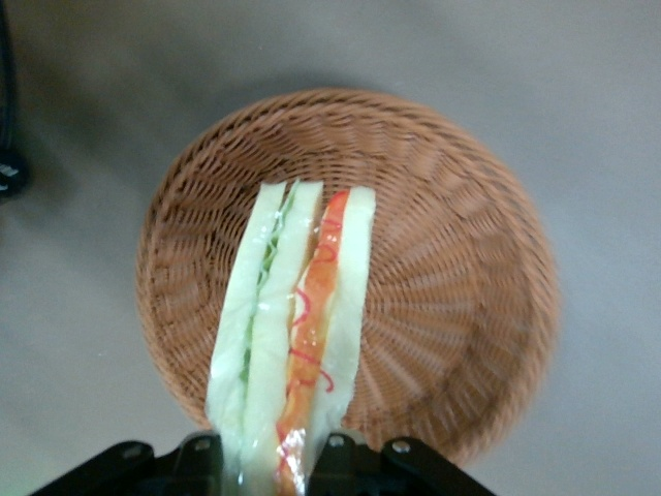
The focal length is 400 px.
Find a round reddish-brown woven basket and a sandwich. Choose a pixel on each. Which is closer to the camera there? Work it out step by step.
Round reddish-brown woven basket: pixel (460, 322), depth ≈ 31.2 cm
Sandwich: pixel (283, 369), depth ≈ 12.1 cm
Comparison: 12.1 < 31.2
Answer: sandwich
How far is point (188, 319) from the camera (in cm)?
31.3
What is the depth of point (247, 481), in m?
0.107
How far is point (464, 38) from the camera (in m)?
0.276
